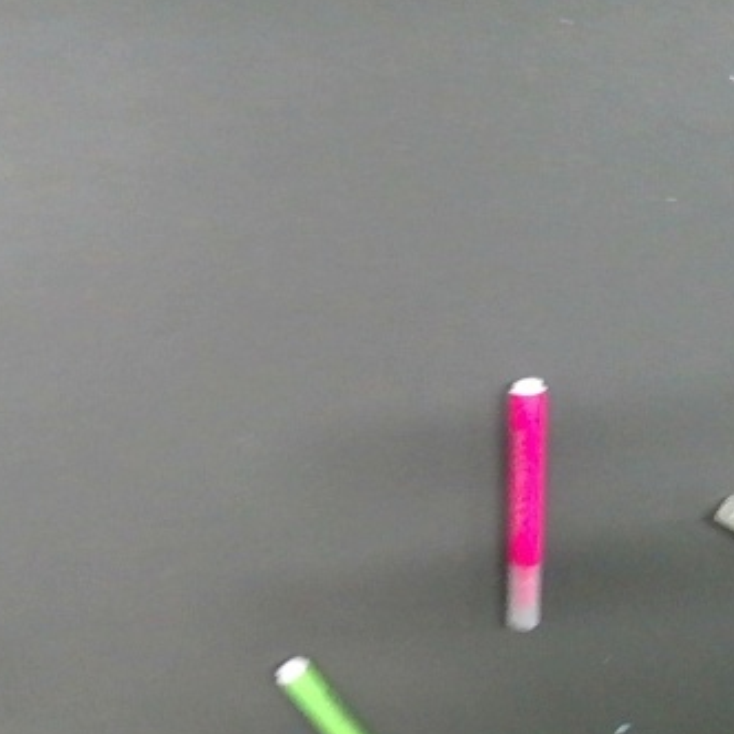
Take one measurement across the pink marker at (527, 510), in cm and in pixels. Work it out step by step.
Real size ≈ 13.4 cm
Edge pixels: (527, 379), (527, 628)
Size in the image = 628 - 379 = 249 px
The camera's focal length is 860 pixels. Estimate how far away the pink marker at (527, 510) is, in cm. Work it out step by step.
Distance = focal length * real size / size in the image = 860 * 13.4 / 249 = 46.3 cm
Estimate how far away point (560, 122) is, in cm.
39.6
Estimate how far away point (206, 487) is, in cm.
44.2
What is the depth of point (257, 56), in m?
0.386
